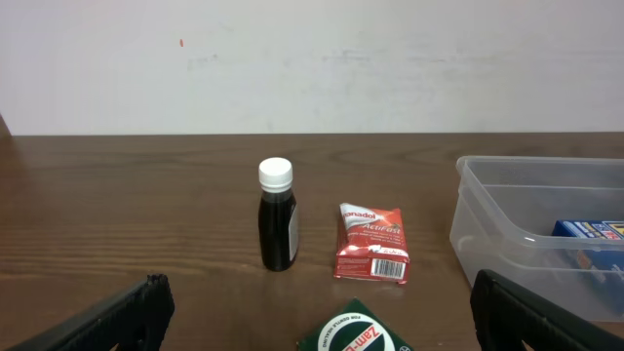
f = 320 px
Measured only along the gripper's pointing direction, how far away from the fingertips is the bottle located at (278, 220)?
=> 17.1 centimeters ahead.
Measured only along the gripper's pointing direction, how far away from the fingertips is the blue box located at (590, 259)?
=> 10.3 centimeters ahead.
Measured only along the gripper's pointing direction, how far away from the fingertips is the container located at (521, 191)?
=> 20.0 centimeters ahead.
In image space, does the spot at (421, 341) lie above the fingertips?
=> No.
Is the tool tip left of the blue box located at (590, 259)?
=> yes
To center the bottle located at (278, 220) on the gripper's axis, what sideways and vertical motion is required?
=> In gripper coordinates, pointing the fingers straight at the bottle located at (278, 220) calls for a shift of 3.2 centimeters left and 9.2 centimeters down.
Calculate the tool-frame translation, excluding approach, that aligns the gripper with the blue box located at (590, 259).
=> To line the gripper up with the blue box located at (590, 259) in its own frame, it should move 19.6 centimeters right and 7.8 centimeters down.
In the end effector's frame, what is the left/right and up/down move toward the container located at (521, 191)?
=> The gripper should go 20.3 centimeters right and 7.7 centimeters down.
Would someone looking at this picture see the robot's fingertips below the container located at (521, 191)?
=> Yes.
